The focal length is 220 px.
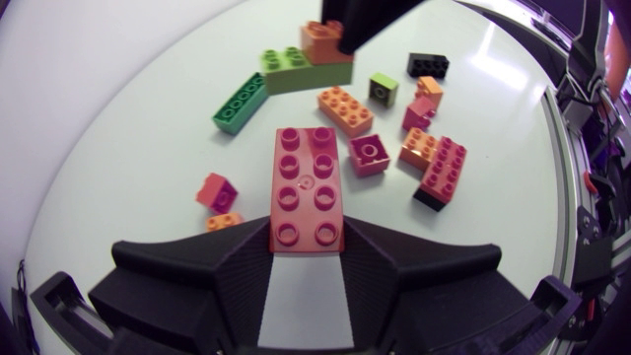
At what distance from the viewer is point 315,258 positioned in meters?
0.174

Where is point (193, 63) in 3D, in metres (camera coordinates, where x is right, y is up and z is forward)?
(-0.227, 0.197, 0.386)

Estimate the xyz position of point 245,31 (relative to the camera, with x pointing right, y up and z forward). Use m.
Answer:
(-0.137, 0.294, 0.437)

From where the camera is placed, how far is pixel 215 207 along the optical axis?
0.190 m

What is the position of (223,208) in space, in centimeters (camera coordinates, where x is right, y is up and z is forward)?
(-7.7, -4.6, 20.0)

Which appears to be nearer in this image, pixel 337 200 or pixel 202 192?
pixel 337 200

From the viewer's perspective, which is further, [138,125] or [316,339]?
[138,125]

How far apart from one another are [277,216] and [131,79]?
0.620m

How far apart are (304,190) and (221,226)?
0.373ft

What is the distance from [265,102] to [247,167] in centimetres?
9.9

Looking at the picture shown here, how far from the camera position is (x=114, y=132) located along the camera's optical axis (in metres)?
0.314

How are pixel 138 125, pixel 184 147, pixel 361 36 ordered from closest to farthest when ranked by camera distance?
1. pixel 361 36
2. pixel 184 147
3. pixel 138 125

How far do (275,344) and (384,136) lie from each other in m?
0.228

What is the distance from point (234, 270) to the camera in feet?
0.166

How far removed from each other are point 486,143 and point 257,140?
0.281m

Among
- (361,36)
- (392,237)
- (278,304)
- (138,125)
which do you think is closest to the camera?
(392,237)

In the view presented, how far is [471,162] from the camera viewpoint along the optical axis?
0.200 meters

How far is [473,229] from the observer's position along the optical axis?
0.162 metres

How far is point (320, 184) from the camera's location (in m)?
0.102

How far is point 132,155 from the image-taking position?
10.63 inches

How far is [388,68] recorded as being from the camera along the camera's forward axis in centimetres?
29.9

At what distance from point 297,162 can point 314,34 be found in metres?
0.085

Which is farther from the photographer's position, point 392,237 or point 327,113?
point 327,113
